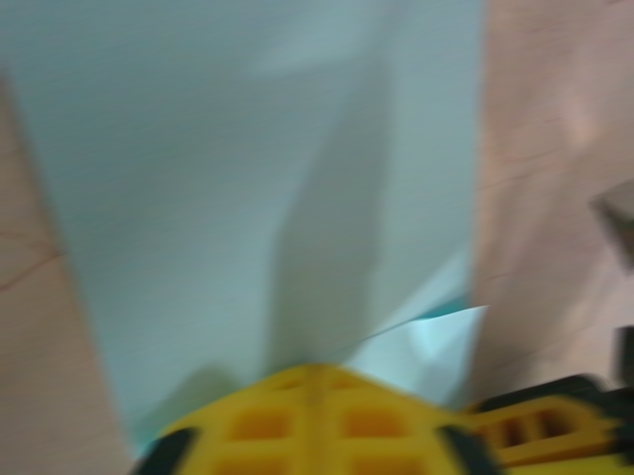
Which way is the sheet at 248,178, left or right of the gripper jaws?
Left
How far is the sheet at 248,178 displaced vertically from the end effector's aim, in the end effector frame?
Up 5 cm
